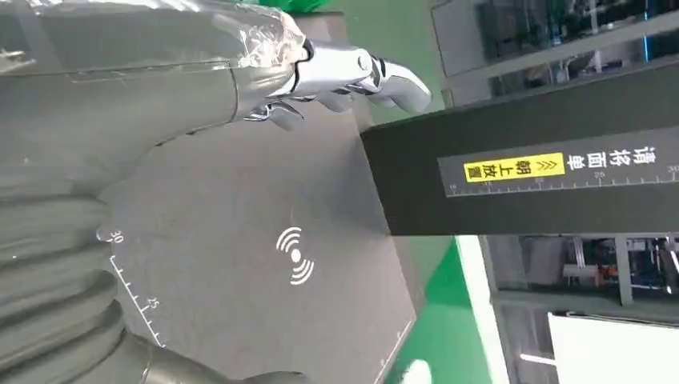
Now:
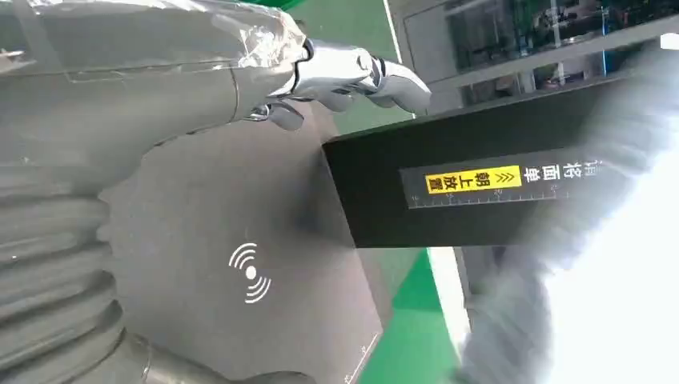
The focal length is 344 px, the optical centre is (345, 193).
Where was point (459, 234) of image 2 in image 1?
[499, 222]
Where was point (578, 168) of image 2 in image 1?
[626, 155]
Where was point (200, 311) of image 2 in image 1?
[252, 290]
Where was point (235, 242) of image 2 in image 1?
[281, 227]
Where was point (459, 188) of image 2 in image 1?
[498, 176]
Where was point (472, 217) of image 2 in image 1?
[512, 205]
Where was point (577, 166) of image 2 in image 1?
[625, 154]
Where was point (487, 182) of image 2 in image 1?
[528, 170]
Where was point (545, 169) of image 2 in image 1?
[590, 156]
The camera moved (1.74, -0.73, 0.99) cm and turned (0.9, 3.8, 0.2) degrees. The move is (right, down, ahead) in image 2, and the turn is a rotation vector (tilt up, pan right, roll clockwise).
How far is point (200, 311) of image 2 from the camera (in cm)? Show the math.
In image 1: (252, 290)
Lens distortion: small
With the camera's turn undone = (252, 290) rotated by (-0.9, -3.8, -0.2) degrees = (227, 298)
Parallax in x = 227 − 200 = 27 px
Pixels from centre = 227 − 345 = -118 px
Depth = (focal length × move right − pixels from centre × move ahead) / parallax = (344 × 1.74 − (-118) × 0.99) / 27 = (598.56 − (-116.82)) / 27 = 715.38 / 27 = 26.5 cm
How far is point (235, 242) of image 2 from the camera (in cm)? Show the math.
In image 1: (281, 227)
Lens distortion: small
With the camera's turn undone = (281, 227) rotated by (-0.9, -3.8, -0.2) degrees = (257, 233)
Parallax in x = 257 − 235 = 22 px
Pixels from centre = 257 − 345 = -88 px
Depth = (focal length × move right − pixels from centre × move ahead) / parallax = (344 × 1.74 − (-88) × 0.99) / 22 = (598.56 − (-87.12)) / 22 = 685.68 / 22 = 31.2 cm
